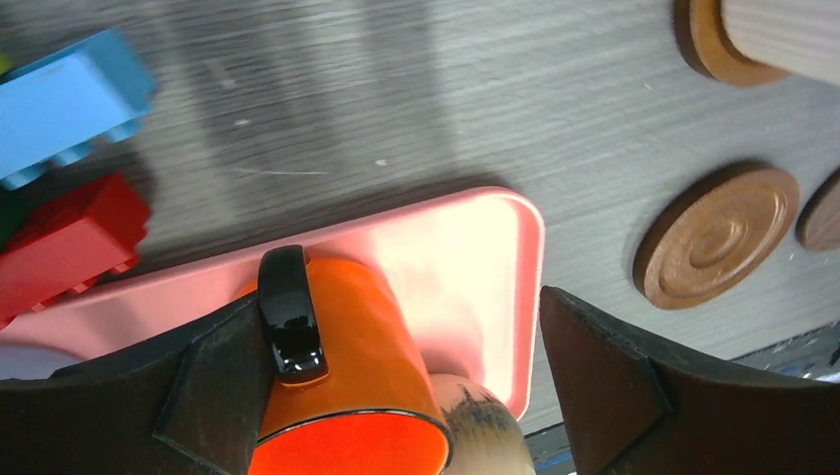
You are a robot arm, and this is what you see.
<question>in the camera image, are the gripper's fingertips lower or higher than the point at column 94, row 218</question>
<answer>In the camera image, the gripper's fingertips appear lower than the point at column 94, row 218.</answer>
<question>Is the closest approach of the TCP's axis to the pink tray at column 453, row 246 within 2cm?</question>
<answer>No</answer>
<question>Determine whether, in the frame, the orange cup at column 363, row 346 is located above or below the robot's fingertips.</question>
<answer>The orange cup at column 363, row 346 appears below the robot's fingertips in the frame.</answer>
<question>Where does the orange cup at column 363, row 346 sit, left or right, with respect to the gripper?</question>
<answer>I'd say left.</answer>
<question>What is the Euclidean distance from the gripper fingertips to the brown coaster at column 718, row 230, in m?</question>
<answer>The gap is 0.224m.</answer>
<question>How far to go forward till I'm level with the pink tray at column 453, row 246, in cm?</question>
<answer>Estimated 5.4cm.</answer>
